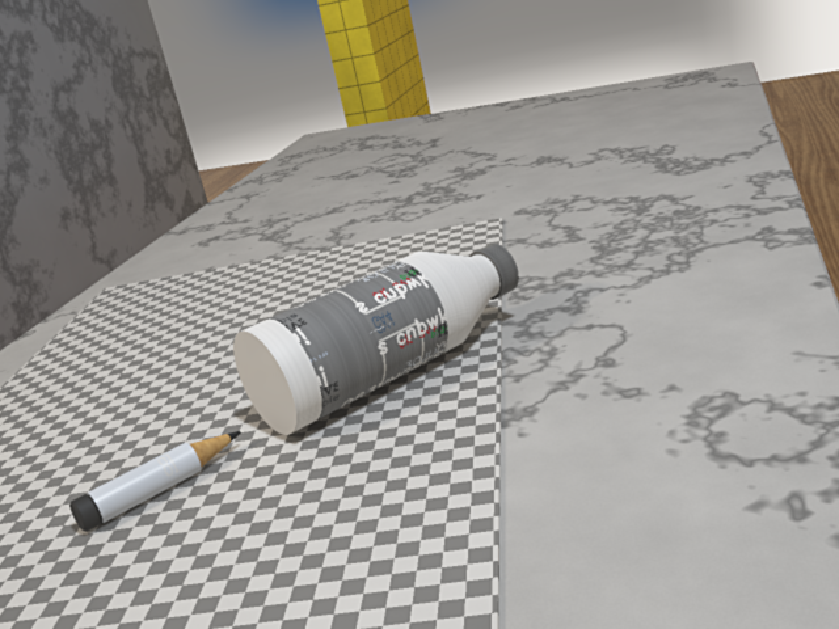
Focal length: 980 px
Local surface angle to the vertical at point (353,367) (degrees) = 2 deg
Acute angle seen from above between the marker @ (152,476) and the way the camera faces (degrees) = 55 deg
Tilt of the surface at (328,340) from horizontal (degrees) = 55 deg
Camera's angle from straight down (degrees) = 69 deg
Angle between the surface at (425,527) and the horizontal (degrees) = 0 deg
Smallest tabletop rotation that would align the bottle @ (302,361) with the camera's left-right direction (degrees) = 38 deg
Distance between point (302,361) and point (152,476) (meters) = 0.09 m
